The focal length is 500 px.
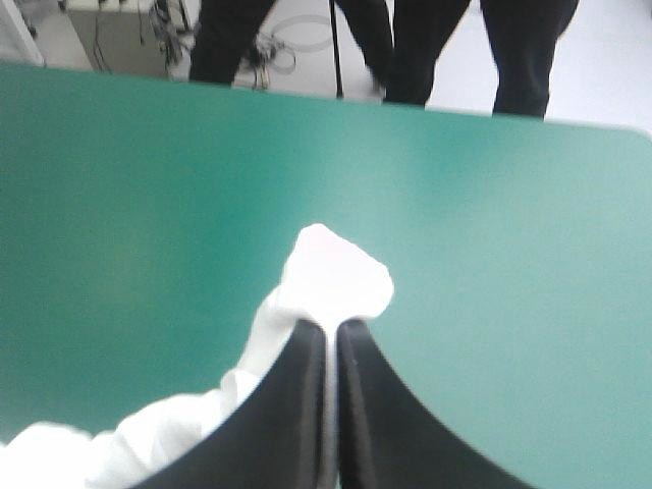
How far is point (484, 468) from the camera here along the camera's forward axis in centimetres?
6.4

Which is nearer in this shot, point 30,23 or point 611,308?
point 611,308

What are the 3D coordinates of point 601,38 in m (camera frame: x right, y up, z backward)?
(1.208, 0.799, -2.219)

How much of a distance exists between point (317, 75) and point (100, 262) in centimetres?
171.2

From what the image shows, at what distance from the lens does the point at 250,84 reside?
2.133 m

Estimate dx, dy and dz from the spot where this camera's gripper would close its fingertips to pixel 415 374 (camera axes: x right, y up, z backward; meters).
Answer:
(0.087, -0.118, -0.370)

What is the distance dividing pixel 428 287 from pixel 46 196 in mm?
500

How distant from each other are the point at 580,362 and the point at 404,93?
3.628ft

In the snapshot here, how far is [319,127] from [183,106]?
21.6 cm

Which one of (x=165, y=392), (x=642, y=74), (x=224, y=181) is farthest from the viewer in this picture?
(x=642, y=74)

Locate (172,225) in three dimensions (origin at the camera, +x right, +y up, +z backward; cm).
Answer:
(-18.8, -0.6, -62.3)

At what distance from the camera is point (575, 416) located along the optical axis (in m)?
0.462

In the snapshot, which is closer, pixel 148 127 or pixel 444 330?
pixel 444 330

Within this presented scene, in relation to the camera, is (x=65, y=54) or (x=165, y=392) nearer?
(x=165, y=392)

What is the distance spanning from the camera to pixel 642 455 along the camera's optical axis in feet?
1.435

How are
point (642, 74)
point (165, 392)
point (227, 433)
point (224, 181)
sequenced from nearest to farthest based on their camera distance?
point (227, 433)
point (165, 392)
point (224, 181)
point (642, 74)

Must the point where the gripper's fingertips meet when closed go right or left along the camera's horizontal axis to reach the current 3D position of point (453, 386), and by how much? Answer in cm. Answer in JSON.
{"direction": "right", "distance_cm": 12.2}

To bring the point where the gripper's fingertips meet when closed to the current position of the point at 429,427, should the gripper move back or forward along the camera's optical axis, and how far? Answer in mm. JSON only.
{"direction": "back", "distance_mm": 47}

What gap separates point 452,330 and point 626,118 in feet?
5.710

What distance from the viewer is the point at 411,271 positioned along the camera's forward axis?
570 millimetres

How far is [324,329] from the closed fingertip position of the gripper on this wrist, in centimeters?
1.5

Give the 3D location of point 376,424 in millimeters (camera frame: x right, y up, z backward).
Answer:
(8, -30, -75)

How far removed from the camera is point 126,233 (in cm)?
61.7

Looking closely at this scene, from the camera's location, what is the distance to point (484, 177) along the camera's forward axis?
66.0 centimetres

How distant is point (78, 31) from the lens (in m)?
2.058

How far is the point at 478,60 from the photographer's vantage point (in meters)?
2.164

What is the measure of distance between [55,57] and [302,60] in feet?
3.720
